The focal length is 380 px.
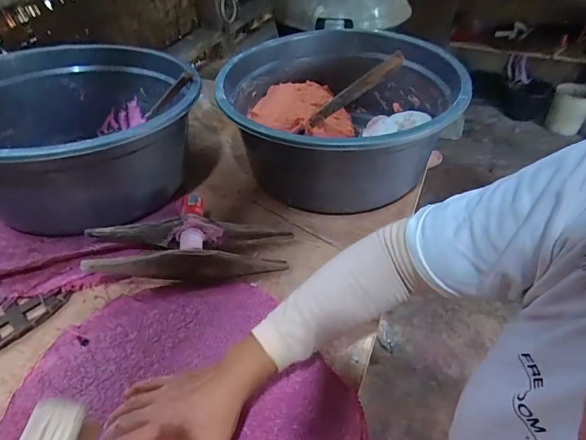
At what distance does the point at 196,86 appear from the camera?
610 mm

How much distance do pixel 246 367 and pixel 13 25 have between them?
34.83 inches

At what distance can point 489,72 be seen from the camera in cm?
226.1

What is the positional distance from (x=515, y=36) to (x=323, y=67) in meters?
1.823

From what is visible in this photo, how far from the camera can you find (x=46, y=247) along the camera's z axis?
559 millimetres

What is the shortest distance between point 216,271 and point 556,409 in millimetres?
405

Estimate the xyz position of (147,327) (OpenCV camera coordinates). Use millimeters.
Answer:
(-184, 136, 483)

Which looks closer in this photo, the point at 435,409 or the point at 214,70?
the point at 435,409

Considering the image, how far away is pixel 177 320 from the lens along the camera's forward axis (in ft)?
1.611

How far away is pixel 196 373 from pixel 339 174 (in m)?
0.349

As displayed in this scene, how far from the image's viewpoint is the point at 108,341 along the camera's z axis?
470 millimetres

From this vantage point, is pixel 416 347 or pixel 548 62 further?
pixel 548 62

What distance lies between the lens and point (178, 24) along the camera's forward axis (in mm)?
1241

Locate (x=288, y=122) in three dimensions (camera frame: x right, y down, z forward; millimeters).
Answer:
(-8, -182, 713)

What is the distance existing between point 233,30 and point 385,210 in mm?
1076

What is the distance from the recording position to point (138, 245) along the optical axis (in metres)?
0.579

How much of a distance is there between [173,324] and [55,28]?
2.699 ft

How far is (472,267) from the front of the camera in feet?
0.994

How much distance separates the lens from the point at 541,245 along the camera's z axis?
24.1 cm

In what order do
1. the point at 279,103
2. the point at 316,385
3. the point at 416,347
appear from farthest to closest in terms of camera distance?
the point at 416,347
the point at 279,103
the point at 316,385

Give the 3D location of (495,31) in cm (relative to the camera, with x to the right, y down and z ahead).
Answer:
(108.6, -101.0, 204.5)

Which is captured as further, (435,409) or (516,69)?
(516,69)

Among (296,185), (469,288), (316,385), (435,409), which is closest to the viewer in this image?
(469,288)
